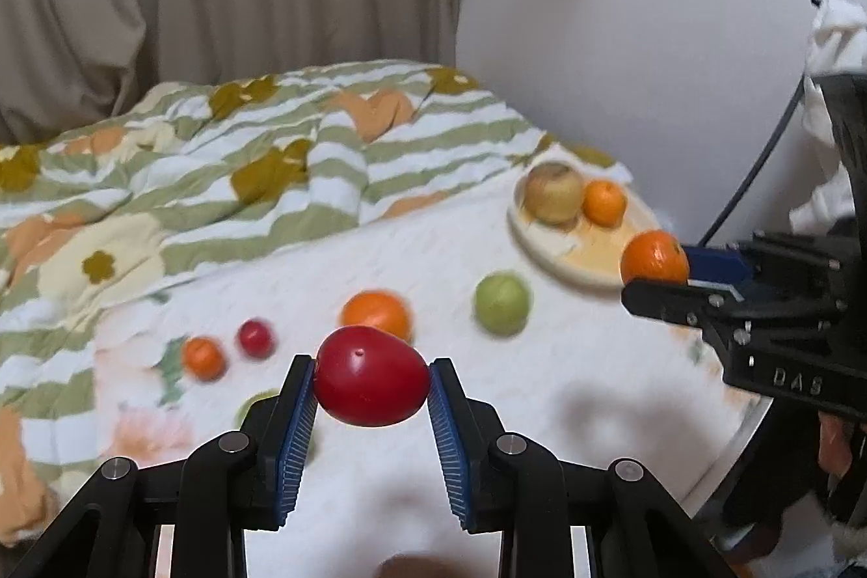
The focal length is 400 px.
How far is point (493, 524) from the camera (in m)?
0.064
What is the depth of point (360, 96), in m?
1.080
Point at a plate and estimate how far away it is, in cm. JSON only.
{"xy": [584, 256], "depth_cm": 40.3}
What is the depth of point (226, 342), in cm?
33.5
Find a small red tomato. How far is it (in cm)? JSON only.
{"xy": [371, 379], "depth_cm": 10.4}
